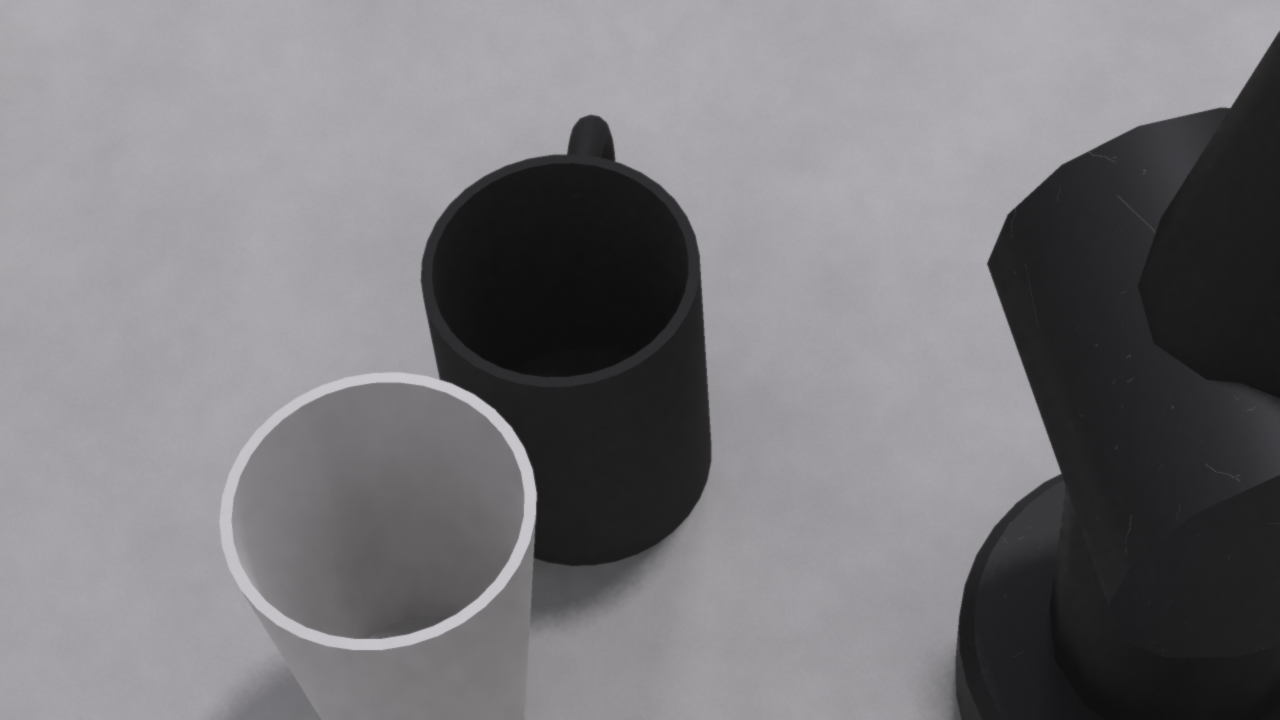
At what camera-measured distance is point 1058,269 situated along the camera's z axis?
703 millimetres

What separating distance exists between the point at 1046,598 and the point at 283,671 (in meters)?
0.216

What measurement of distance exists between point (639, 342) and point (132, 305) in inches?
6.27

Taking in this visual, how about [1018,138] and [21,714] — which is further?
[1018,138]

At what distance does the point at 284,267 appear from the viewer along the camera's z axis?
939 mm

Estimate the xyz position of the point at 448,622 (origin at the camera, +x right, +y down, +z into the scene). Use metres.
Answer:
(-0.047, 0.064, 0.745)

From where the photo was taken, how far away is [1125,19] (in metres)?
0.973

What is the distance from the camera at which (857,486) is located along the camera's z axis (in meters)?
0.888

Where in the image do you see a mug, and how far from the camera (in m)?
[574, 308], 0.895 m

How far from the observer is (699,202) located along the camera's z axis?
94.4cm

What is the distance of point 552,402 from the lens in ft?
2.630

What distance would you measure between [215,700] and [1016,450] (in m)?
0.242

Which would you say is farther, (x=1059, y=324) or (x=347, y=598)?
(x=347, y=598)

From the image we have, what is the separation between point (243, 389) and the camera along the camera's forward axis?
3.006 feet

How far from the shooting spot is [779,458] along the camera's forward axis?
2.933 feet

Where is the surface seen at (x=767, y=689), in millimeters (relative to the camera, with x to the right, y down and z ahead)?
(36, 92, 855)

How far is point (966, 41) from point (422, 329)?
0.199m
